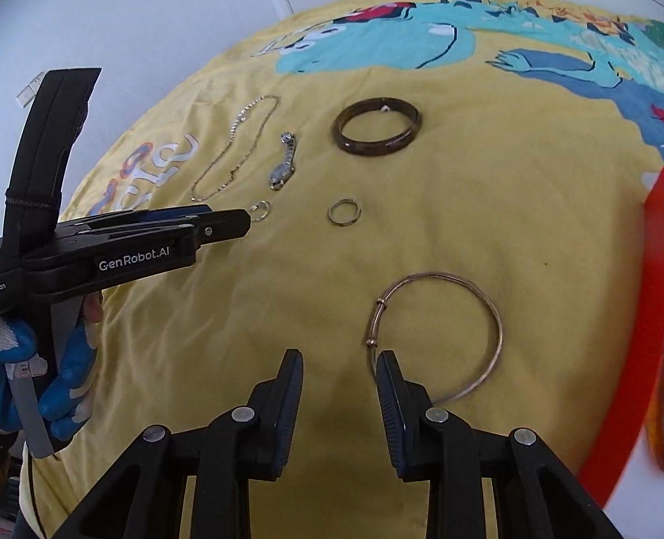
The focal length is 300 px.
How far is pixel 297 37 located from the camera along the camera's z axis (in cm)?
49.8

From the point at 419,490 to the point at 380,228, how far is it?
0.460 feet

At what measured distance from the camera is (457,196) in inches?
6.51

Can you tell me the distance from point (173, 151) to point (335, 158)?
0.851 ft

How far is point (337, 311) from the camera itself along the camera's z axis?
0.502 ft

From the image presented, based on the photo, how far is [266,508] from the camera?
0.352 feet

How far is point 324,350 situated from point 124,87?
168.0cm

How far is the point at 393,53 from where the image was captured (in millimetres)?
302

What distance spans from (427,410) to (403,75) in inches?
12.15

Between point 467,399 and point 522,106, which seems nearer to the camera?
point 467,399

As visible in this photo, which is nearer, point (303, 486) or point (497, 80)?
point (303, 486)

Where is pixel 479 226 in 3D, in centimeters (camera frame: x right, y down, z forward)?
(8.2, -2.5, 15.0)

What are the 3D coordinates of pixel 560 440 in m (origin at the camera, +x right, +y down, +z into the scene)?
(0.099, 0.073, 0.084)

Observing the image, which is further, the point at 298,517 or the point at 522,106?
the point at 522,106

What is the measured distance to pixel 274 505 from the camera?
107 mm

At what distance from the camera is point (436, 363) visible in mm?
123

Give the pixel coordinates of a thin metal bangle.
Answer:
[434,334]

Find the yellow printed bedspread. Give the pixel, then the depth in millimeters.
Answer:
(501, 223), 146 millimeters

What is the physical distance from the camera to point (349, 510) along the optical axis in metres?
0.099
